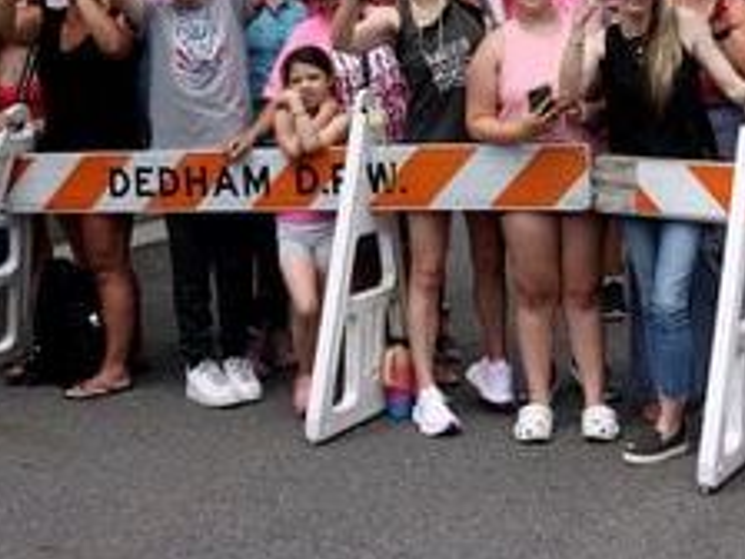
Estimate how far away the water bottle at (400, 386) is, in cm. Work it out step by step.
Endpoints: (396, 342), (400, 420)
Physical size ≈ 28.7 cm
Size in pixels = √((400 − 396)² + (420 − 342)²) = 78 px
Focal length ≈ 1690 px
Depth = focal length × physical size ÷ size in pixels = 1690 × 28.7 ÷ 78 = 621.8 cm
